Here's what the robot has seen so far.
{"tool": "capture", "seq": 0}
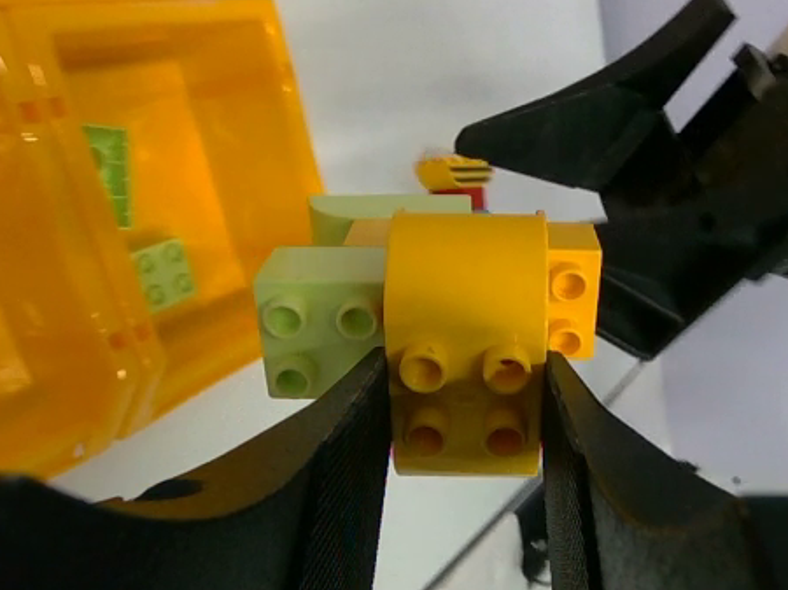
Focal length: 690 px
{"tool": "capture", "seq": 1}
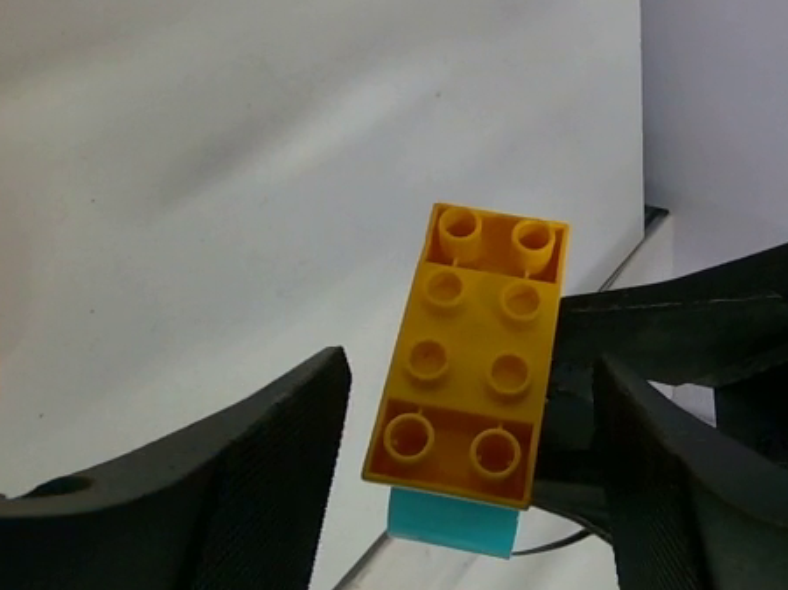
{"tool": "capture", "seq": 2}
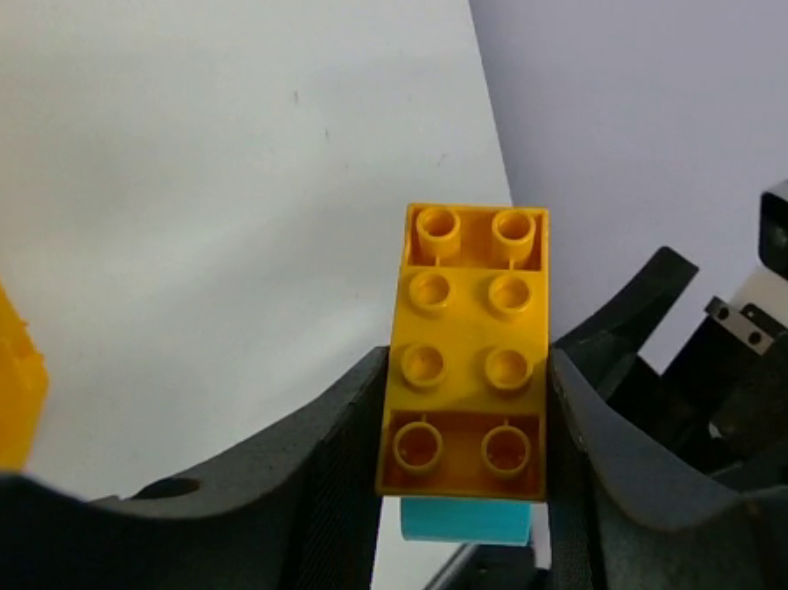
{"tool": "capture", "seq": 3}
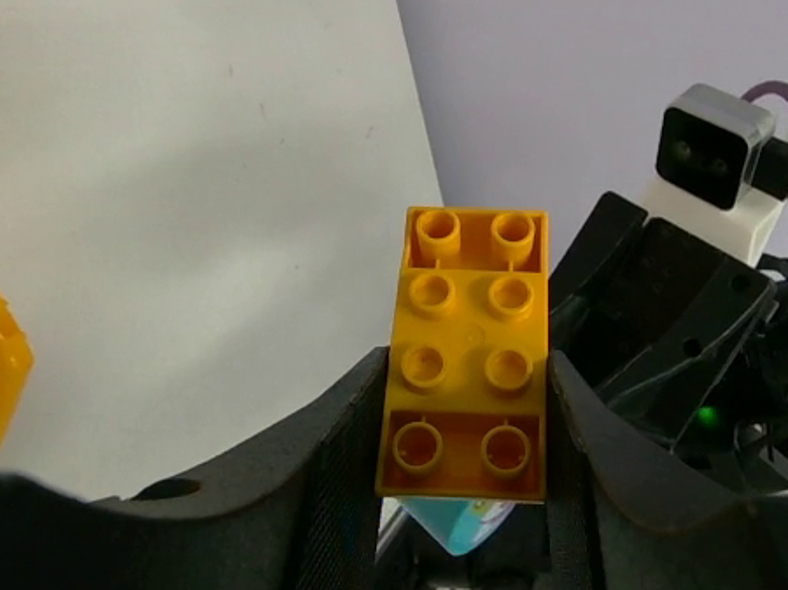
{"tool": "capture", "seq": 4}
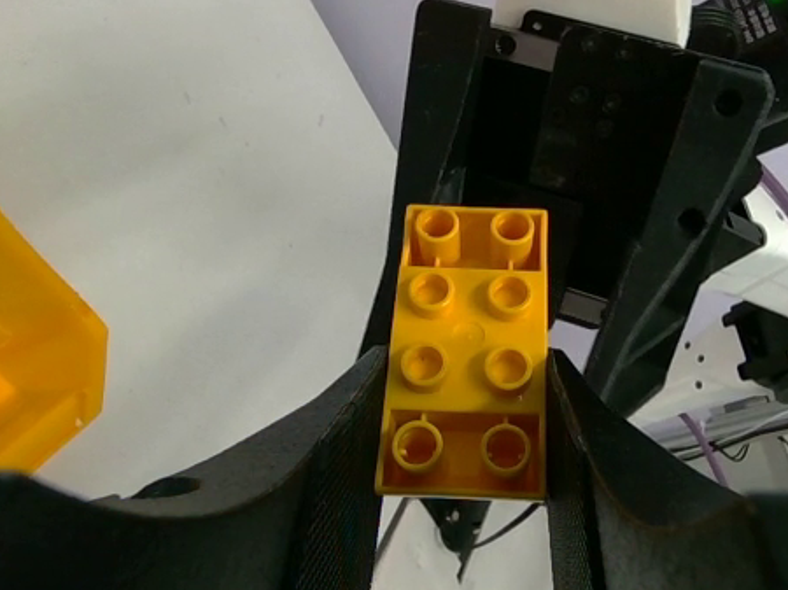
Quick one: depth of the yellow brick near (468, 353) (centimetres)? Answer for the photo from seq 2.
13.6 cm

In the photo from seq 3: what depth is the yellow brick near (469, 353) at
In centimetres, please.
13.4 cm

